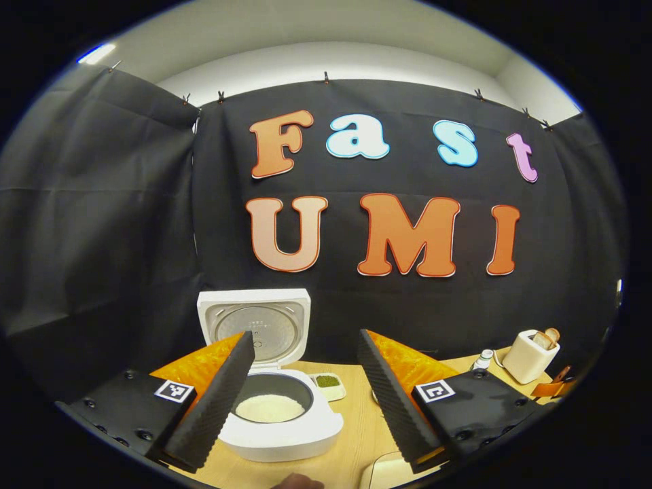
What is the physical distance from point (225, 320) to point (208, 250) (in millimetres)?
611

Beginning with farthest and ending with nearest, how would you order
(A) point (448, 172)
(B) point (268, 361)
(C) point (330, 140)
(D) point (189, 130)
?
(D) point (189, 130) → (C) point (330, 140) → (A) point (448, 172) → (B) point (268, 361)

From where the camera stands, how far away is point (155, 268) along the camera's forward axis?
2.061ft

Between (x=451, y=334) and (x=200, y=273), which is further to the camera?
(x=200, y=273)

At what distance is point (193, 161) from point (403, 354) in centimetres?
114.7

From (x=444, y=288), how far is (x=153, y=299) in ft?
3.44

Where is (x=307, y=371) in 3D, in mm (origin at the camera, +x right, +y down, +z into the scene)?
(-54, 507, 638)

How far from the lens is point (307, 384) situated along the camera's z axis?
41.3 centimetres

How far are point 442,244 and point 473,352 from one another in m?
0.58

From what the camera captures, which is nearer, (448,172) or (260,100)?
(448,172)

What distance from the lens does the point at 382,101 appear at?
2.082ft

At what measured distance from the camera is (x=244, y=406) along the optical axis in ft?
1.23

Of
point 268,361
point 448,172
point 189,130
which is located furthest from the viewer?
point 189,130

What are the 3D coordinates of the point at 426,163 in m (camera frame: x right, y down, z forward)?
(0.341, -0.303, 0.622)

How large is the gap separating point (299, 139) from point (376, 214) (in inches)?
17.37

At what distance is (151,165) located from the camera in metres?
0.60

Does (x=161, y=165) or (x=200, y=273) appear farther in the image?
(x=200, y=273)

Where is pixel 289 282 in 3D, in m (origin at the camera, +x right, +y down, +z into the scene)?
(-0.134, 0.160, 0.789)

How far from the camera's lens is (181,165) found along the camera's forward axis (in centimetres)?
77.5

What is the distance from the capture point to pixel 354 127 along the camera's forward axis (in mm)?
689

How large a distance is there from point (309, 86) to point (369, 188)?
61.7cm

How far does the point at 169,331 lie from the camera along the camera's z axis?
2.097 ft

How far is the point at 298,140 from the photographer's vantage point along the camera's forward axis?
74.4cm
